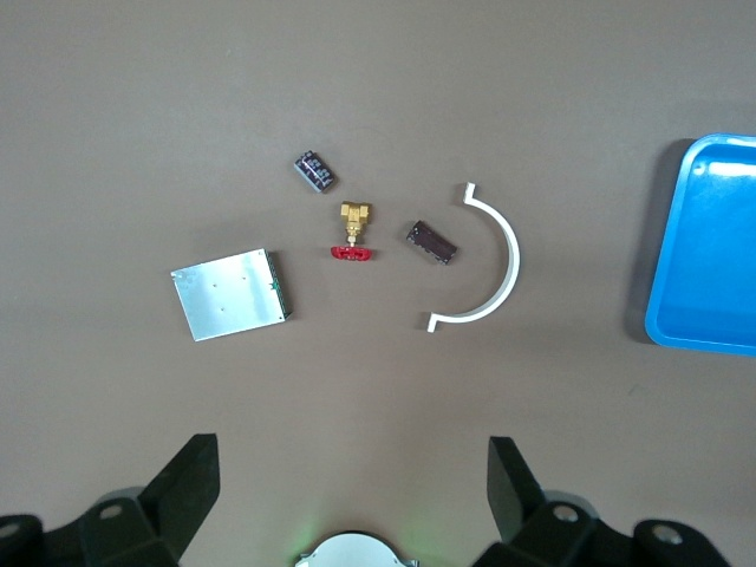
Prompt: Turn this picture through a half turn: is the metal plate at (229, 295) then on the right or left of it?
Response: Right

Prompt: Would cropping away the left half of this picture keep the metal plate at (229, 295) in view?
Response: No

